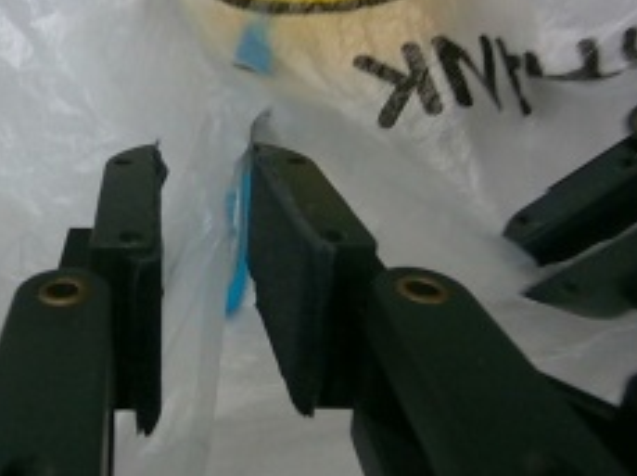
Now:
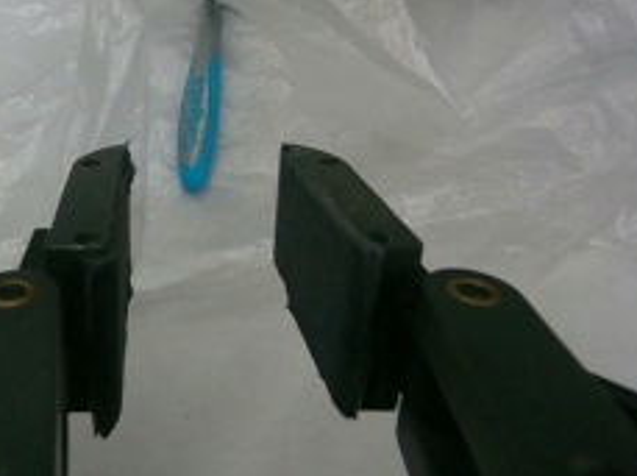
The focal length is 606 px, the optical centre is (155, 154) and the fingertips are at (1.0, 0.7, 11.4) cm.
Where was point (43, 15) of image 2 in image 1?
[88, 146]
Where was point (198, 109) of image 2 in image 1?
[231, 228]
